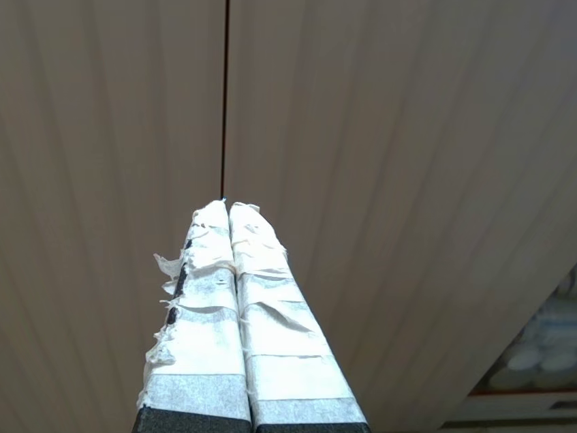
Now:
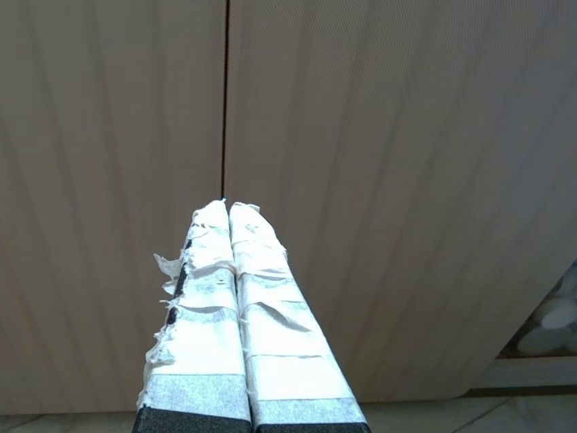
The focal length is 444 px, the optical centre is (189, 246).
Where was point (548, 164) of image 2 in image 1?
[494, 255]
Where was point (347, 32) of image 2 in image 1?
[320, 168]
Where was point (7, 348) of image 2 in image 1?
[29, 394]
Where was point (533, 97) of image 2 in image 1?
[475, 209]
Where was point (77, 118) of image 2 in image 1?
[98, 228]
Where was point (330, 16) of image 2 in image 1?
[305, 158]
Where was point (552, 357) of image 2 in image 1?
[519, 395]
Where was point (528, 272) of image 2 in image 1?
[486, 333]
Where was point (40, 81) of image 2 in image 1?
[69, 203]
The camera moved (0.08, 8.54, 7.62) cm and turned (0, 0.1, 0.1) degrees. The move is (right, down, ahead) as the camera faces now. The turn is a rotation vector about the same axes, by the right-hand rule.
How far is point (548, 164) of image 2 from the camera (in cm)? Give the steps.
Same point in image 1: (494, 255)
Lens distortion: too large to triangulate
Depth ≈ 40.4 cm
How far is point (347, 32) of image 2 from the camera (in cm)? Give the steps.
Same point in image 1: (320, 168)
Lens distortion: small
Without the rotation = (320, 168) rotated by (0, -0.1, -0.1) degrees = (319, 168)
Disparity in y = 168 - 32 = 136 px
Pixels from centre = 168 - 246 = -78 px
Depth = (focal length × move down - pixels from centre × move ahead) / disparity = (444 × 8.54 - (-78) × 7.62) / 136 = (3791.76 - (-594.36)) / 136 = 4386.12 / 136 = 32.3 cm
